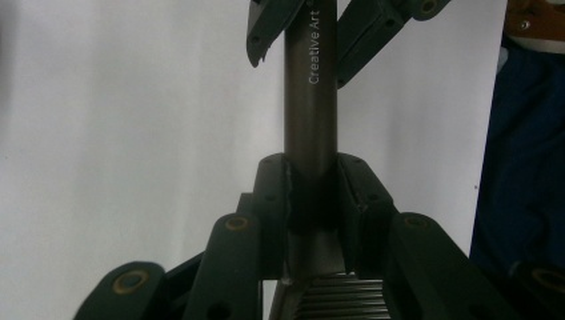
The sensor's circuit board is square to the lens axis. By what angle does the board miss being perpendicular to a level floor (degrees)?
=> Approx. 84 degrees
